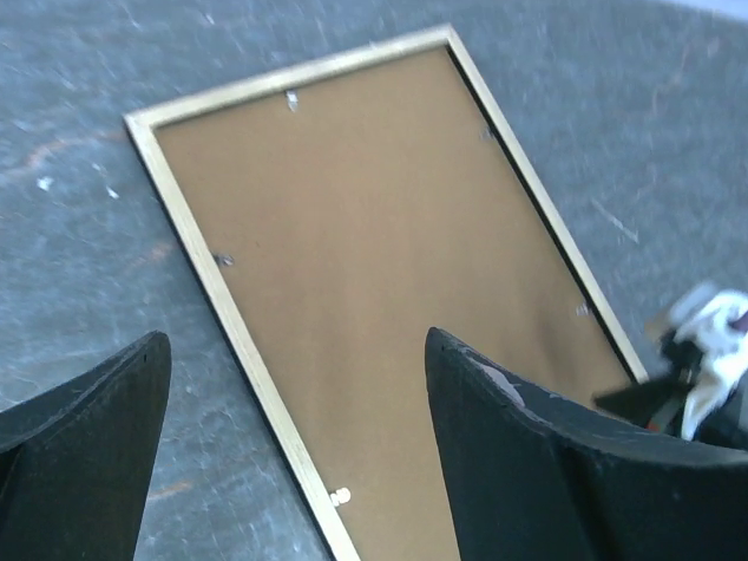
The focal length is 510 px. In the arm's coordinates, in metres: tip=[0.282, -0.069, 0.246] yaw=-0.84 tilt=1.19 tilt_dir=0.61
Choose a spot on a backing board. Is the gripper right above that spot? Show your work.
Backing board: pixel (341, 171)
Spot straight below the gripper: (206, 396)
Offset right in the picture: about 0.108 m
Offset up in the picture: about 0.194 m
Picture right, in the arm's axes = (cos(yaw), sin(yaw)) = (cos(-0.84), sin(-0.84)) = (0.667, -0.745)
Picture up, in the arm's axes = (-sin(yaw), cos(yaw)) = (0.745, 0.667)
Move = offset right * picture right + offset up * picture up = 0.108 * (0.667, -0.745) + 0.194 * (0.745, 0.667) = (0.217, 0.049) m
Goal = tip + move = (0.282, -0.069) + (0.217, 0.049) = (0.499, -0.020) m
Distance to move = sqrt(0.217^2 + 0.049^2) = 0.222 m
Lined up (within 0.02 m)? 0.222 >= 0.02, so no
